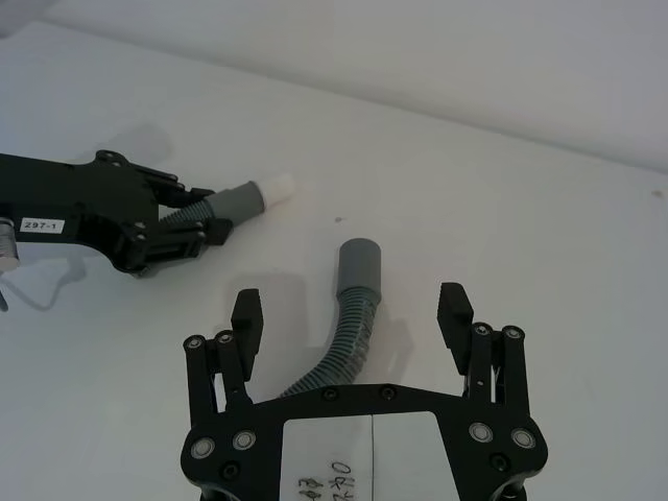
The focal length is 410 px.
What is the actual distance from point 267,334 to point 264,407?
15.0 cm

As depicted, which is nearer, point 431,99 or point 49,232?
point 49,232

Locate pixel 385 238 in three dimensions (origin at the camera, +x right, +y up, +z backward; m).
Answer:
(0.038, 0.009, -0.313)

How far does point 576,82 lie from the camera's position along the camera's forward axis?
354mm

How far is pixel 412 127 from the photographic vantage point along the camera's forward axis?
0.40 meters

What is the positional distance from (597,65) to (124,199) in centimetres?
37.7

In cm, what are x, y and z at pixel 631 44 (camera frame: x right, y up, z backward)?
(23.2, 16.2, -31.9)

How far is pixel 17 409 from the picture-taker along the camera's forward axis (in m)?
0.23

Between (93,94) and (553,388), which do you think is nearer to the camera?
(553,388)

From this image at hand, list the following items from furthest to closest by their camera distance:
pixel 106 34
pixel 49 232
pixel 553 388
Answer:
pixel 106 34, pixel 553 388, pixel 49 232

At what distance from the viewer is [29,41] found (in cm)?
46.6

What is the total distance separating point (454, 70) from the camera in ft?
1.26

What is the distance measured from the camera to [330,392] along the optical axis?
119 mm

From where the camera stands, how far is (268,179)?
12.83 inches

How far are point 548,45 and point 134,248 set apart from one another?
35.4cm

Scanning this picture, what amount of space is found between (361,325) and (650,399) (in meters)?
0.19

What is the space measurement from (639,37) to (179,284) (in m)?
0.39

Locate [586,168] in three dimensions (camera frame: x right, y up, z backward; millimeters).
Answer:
(230, 75, -373)

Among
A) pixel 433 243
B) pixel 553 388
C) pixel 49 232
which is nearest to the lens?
pixel 49 232

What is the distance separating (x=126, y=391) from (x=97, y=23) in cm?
45.8

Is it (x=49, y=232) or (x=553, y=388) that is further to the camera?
(x=553, y=388)

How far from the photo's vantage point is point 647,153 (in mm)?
375

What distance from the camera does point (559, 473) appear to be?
0.22 m
